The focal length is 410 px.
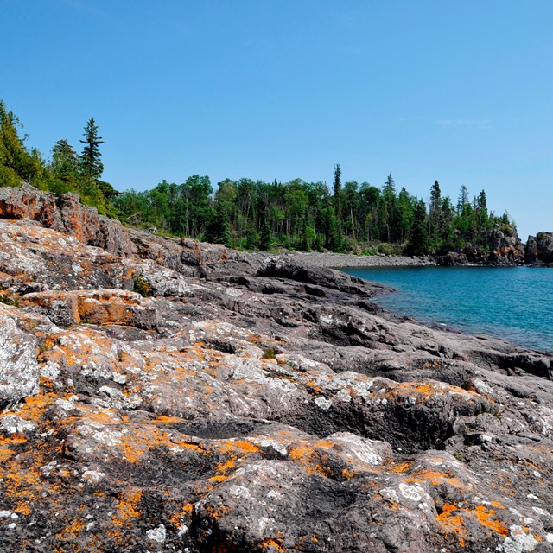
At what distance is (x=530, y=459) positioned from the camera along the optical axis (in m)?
6.22

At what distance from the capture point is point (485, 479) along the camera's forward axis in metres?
5.39

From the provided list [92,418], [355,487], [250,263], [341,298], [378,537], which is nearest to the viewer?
[378,537]

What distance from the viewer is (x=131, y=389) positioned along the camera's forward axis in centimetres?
717

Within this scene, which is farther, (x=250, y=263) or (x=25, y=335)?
(x=250, y=263)

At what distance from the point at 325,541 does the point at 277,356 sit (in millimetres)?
6606

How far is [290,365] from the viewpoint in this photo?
992cm

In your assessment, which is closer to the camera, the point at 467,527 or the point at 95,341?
the point at 467,527

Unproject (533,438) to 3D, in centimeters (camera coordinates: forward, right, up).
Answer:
(786, 491, -309)

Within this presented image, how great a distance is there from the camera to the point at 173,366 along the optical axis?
838 centimetres

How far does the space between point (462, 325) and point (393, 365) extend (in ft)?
84.8

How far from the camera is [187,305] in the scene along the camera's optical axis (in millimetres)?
16359

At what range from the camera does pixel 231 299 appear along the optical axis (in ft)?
64.6

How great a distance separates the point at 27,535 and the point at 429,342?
18.7 metres

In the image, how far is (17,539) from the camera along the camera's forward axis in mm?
3754

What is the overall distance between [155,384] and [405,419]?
4.80m

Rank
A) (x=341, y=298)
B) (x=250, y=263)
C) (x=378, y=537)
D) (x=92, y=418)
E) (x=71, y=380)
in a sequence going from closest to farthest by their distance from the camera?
(x=378, y=537) → (x=92, y=418) → (x=71, y=380) → (x=341, y=298) → (x=250, y=263)

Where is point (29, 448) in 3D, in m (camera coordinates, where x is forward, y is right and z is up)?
(5.00, -3.00, -2.08)

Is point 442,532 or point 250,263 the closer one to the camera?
point 442,532

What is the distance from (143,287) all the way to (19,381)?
11.3 meters

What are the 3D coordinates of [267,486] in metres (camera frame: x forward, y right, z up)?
(4.46, -0.10, -2.27)

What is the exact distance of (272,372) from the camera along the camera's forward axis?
9320 mm

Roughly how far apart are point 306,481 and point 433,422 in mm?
4101
